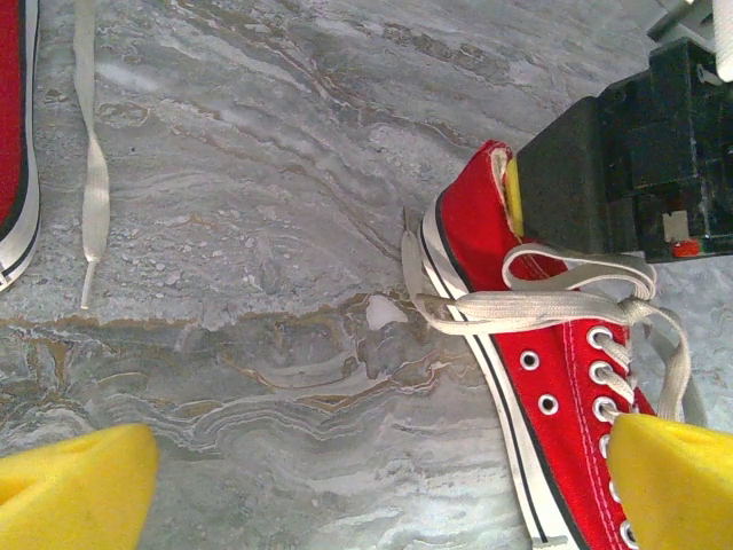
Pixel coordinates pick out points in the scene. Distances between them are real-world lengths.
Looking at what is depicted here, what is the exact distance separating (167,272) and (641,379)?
0.27m

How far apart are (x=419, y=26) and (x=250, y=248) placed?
26.0cm

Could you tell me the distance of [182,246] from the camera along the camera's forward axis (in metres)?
0.20

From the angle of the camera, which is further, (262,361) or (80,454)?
(262,361)

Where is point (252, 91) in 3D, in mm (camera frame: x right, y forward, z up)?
(-69, 258, 107)

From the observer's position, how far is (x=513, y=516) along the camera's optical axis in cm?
19.7

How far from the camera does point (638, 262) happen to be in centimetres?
17.4

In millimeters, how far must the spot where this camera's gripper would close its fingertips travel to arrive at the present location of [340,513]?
98

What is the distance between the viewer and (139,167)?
0.21 m

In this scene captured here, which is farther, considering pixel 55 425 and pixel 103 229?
pixel 103 229

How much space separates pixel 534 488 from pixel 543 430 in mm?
30

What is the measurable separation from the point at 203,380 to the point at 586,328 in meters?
0.15

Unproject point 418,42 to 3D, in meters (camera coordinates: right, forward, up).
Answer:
(0.036, 0.350, 0.182)

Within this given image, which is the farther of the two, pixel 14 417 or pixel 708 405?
pixel 708 405

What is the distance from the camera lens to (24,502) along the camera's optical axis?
6.4 cm

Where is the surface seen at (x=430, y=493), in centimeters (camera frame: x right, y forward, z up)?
(2.4, 18.8, -9.2)

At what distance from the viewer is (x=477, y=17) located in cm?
40.7

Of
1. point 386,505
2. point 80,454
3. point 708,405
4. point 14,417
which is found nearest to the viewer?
point 80,454

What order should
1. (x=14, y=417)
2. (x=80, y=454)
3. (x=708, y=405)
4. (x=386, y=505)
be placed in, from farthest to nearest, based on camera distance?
(x=708, y=405), (x=386, y=505), (x=14, y=417), (x=80, y=454)

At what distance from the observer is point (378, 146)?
27.6cm

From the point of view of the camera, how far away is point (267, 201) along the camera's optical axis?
226 millimetres

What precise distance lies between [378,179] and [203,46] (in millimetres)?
129

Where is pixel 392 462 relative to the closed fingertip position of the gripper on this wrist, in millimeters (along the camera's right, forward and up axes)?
(7, 95, -43)

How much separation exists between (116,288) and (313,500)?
0.374ft

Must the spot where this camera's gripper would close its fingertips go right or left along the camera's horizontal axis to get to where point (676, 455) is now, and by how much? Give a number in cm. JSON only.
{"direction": "right", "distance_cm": 4.9}

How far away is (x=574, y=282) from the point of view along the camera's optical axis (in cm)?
18.0

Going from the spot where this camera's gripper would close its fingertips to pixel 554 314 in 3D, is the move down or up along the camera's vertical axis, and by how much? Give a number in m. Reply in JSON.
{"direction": "up", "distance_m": 0.020}
